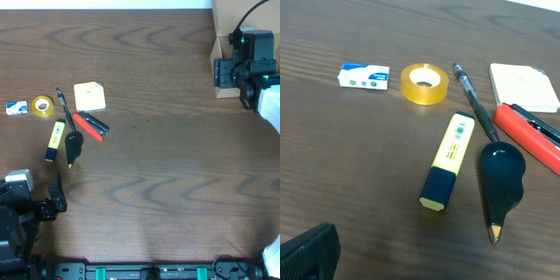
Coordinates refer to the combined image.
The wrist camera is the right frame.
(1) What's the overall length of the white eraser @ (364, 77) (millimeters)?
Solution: 54
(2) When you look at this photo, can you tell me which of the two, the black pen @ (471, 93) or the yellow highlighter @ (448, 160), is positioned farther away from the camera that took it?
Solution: black pen
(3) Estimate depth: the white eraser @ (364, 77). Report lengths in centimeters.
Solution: 29.2
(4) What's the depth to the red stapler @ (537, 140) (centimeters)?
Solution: 27.2
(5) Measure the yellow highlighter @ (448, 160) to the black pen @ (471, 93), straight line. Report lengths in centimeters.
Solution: 11.0
